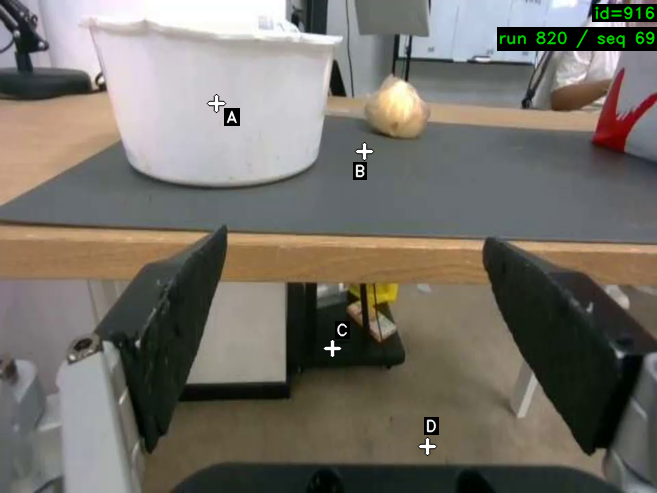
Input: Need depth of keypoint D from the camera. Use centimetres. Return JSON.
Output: {"value_cm": 103.4}
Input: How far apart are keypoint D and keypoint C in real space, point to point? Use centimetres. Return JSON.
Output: {"value_cm": 40.6}
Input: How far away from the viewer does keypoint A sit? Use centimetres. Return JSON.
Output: {"value_cm": 26.3}
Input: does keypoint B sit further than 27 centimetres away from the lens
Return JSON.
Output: {"value": true}
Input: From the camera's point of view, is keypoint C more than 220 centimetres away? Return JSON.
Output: {"value": false}
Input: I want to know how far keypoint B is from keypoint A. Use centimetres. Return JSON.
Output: {"value_cm": 21.7}
